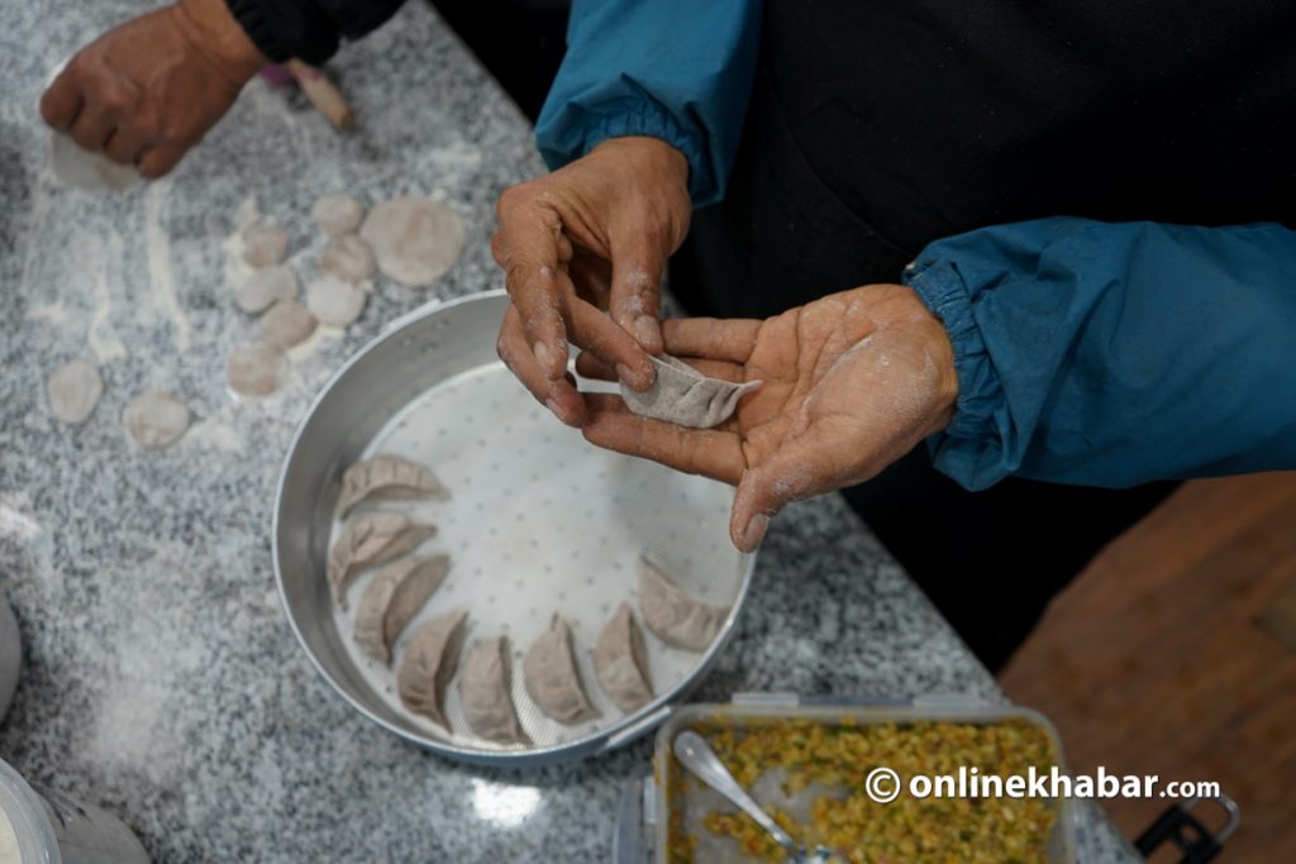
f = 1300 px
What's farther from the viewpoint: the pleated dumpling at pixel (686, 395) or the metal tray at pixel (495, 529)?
metal tray

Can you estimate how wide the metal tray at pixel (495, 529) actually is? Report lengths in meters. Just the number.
0.274

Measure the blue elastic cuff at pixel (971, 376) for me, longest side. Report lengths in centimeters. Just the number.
10.8

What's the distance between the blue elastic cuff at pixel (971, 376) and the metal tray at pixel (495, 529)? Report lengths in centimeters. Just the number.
29.5

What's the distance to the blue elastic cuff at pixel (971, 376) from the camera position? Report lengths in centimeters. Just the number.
60.8

